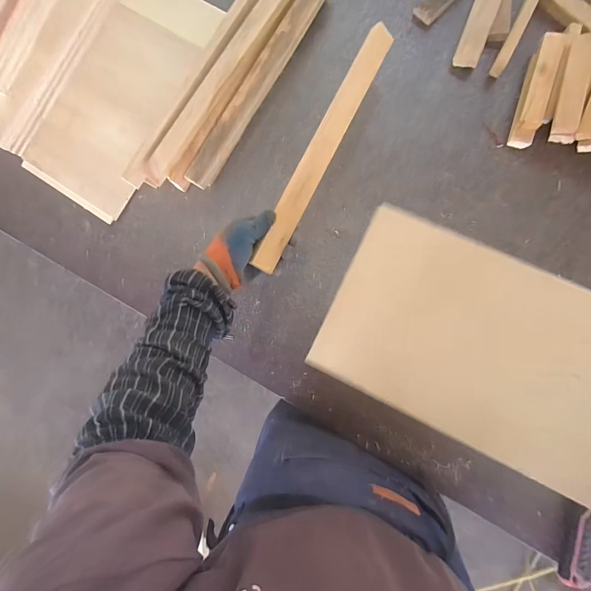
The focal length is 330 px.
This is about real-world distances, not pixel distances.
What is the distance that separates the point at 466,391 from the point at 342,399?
22.0 centimetres

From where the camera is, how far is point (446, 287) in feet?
1.32

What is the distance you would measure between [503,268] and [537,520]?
43.9 centimetres

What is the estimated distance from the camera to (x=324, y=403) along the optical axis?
0.58 metres

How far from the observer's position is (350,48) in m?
0.61

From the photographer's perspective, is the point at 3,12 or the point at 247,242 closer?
the point at 247,242

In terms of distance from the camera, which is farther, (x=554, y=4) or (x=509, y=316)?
(x=554, y=4)

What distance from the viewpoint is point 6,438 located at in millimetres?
1509

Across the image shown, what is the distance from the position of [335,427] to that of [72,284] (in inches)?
57.09

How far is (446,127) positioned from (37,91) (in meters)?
0.76

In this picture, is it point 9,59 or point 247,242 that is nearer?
point 247,242

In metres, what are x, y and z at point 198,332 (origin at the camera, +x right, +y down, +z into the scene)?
(-0.125, 0.047, 0.422)

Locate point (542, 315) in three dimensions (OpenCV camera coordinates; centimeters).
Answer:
(28.8, 2.4, 38.4)

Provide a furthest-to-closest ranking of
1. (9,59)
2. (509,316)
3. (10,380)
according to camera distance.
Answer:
(10,380) → (9,59) → (509,316)

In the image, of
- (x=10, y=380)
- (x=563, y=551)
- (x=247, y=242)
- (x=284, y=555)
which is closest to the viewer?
(x=284, y=555)

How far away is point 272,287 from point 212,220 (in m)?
0.17

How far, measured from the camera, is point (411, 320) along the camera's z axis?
16.57 inches

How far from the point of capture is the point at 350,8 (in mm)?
617

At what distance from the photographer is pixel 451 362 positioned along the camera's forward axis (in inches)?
16.45

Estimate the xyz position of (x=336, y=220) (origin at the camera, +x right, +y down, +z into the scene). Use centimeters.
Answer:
(7.4, -13.5, 59.2)

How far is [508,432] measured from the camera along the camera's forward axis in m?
0.41

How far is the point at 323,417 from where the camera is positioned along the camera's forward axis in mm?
583

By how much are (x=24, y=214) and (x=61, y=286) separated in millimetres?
976
